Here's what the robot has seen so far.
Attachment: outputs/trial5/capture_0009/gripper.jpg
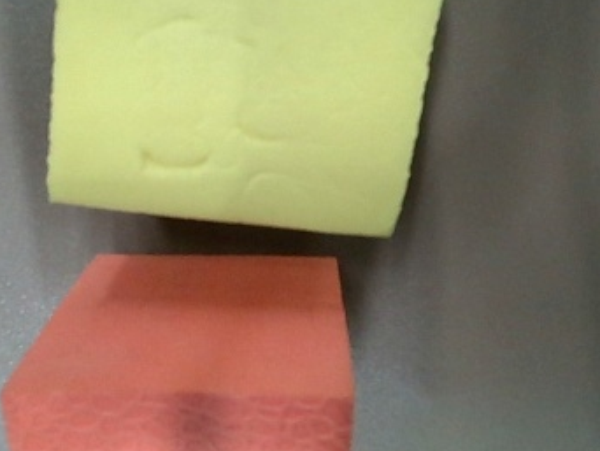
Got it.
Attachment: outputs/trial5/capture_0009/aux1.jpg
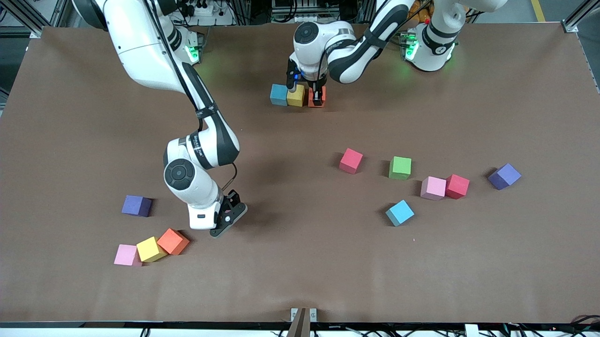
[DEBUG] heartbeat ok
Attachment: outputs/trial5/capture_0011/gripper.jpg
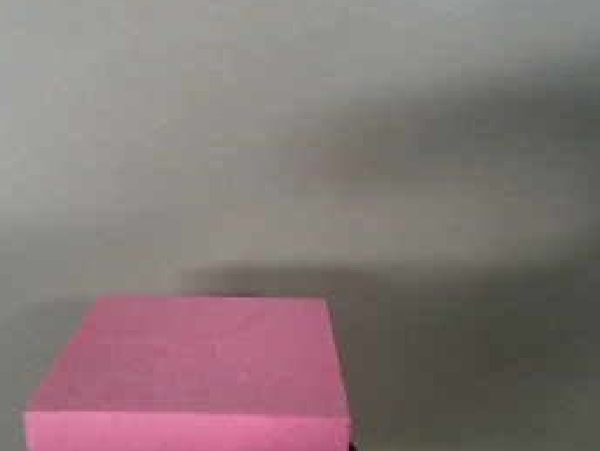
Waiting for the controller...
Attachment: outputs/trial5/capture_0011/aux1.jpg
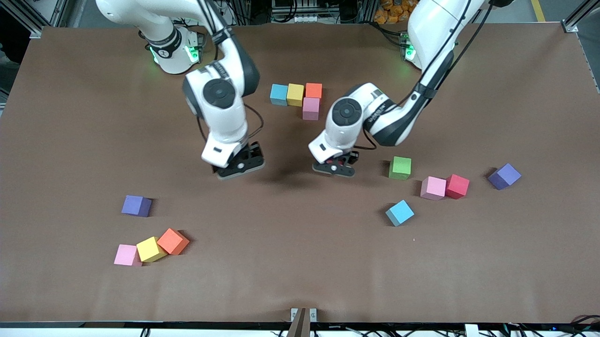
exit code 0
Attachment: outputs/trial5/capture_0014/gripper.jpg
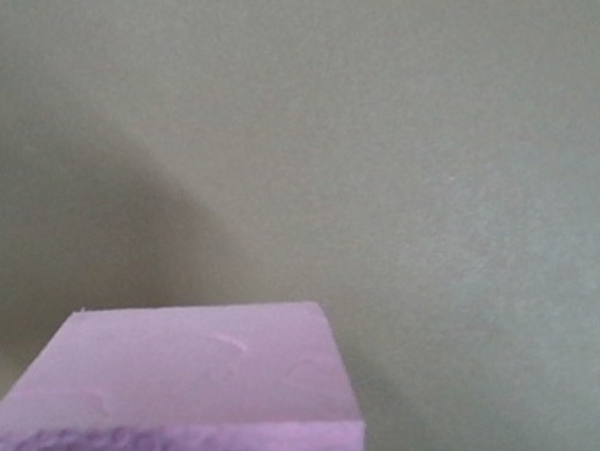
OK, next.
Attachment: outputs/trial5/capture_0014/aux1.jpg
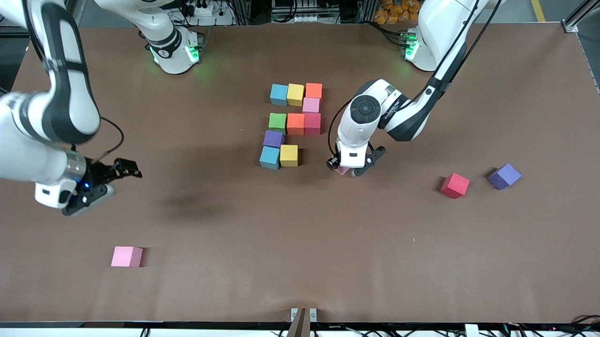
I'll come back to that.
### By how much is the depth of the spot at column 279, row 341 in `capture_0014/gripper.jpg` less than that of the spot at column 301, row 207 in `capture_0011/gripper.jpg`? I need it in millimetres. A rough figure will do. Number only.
84

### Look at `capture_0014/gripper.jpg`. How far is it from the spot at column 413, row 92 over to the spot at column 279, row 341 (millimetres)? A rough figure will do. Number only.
116

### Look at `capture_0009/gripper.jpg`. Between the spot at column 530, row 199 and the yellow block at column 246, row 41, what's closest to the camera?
yellow block at column 246, row 41

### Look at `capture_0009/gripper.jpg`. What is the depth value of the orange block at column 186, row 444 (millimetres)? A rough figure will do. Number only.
111

